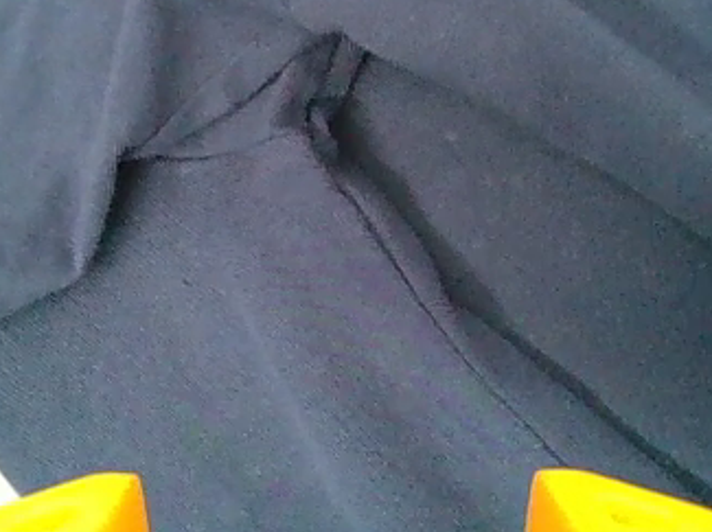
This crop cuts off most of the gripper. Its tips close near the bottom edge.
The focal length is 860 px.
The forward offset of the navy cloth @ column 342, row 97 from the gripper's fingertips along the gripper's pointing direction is 0.097 m.
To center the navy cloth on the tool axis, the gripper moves 0.003 m right and 0.013 m up.
